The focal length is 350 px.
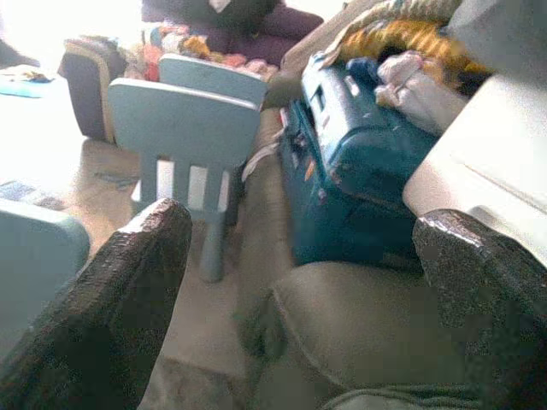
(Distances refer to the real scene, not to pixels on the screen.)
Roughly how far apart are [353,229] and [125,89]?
619 millimetres

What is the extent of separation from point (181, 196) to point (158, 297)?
980 millimetres

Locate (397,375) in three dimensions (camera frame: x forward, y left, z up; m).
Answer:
(0.369, -0.130, -0.189)

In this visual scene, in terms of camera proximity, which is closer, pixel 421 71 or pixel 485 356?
pixel 485 356

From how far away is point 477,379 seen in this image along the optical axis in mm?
76

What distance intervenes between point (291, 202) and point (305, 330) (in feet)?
1.254

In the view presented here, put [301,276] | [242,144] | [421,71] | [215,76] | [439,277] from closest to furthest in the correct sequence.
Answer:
[439,277], [301,276], [421,71], [242,144], [215,76]

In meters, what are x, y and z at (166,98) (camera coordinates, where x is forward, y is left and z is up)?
(0.830, 0.264, 0.239)

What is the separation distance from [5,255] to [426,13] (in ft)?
2.666

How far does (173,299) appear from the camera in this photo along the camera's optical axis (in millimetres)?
88

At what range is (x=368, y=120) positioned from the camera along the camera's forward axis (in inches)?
23.21

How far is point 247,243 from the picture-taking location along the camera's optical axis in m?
0.852

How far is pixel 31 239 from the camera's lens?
0.381m

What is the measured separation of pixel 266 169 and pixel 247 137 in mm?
177

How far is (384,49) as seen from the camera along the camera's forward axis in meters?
0.784

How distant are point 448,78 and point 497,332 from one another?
2.119 ft

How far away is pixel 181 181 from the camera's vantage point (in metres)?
0.987

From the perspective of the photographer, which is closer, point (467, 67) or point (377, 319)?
point (377, 319)

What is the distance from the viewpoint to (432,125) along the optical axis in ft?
1.989

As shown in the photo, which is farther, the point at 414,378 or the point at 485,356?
the point at 414,378

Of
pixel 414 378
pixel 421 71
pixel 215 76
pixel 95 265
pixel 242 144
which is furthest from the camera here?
pixel 215 76

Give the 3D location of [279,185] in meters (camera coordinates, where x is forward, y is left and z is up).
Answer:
(0.946, -0.008, 0.035)

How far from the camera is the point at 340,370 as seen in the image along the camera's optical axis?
1.217ft
